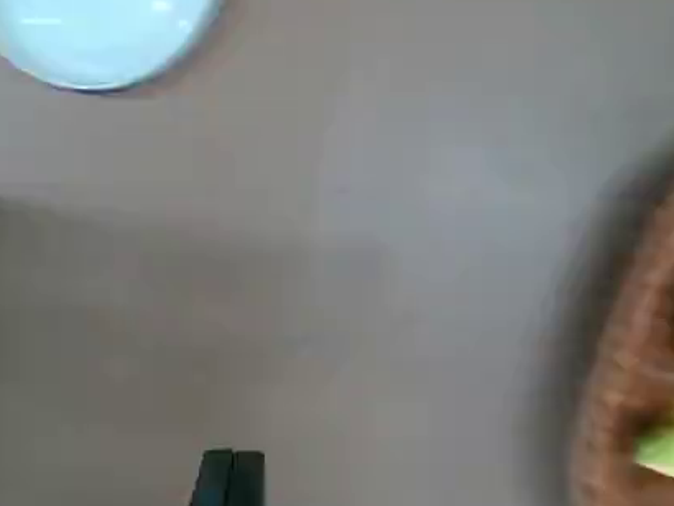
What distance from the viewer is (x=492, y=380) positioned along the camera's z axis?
1.444 feet

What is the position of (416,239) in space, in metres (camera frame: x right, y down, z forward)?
(0.053, -0.009, 0.438)

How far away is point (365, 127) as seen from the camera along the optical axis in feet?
1.430

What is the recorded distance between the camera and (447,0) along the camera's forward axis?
1.413 feet

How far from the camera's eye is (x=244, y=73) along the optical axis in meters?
0.437

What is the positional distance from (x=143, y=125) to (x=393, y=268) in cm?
20.2

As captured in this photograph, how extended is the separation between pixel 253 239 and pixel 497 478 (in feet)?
0.765

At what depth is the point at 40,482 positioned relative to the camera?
456 millimetres

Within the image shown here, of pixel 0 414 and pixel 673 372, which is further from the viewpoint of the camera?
pixel 0 414

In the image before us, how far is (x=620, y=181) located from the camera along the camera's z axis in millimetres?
432

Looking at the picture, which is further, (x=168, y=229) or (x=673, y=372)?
(x=168, y=229)

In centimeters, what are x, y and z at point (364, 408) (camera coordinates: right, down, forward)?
(1.8, 10.8, 44.5)

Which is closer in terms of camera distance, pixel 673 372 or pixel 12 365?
pixel 673 372

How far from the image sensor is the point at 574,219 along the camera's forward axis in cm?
43.3

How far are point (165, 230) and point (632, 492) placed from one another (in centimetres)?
34.6

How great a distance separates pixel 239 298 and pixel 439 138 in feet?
0.573

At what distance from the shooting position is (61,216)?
446 millimetres

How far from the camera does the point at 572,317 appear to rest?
0.437 meters

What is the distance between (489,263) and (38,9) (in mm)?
361

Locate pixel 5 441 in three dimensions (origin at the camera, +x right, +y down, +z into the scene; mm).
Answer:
(-250, 142, 455)

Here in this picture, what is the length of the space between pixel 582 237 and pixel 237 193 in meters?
0.232
